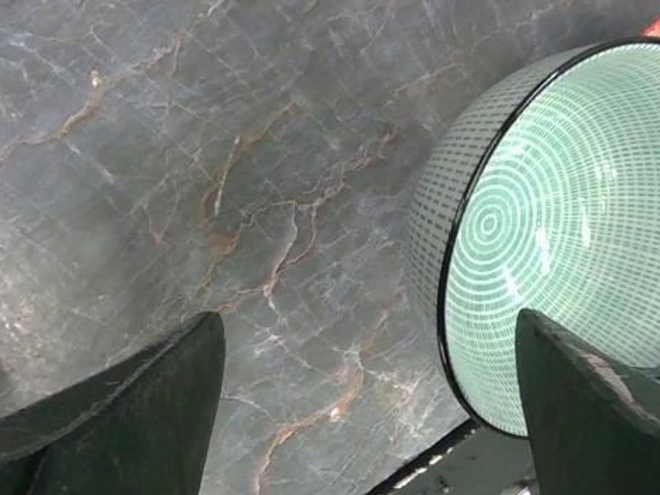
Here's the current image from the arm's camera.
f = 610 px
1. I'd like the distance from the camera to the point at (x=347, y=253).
approx. 271 millimetres
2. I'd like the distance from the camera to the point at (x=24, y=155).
approx. 229 millimetres
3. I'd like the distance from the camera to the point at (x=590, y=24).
approx. 302 millimetres
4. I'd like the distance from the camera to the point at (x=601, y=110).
approx. 174 millimetres
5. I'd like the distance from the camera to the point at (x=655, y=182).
approx. 185 millimetres
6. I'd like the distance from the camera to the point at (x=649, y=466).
approx. 72 millimetres
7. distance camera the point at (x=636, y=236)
approx. 193 millimetres
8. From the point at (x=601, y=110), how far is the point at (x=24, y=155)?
approx. 198 millimetres
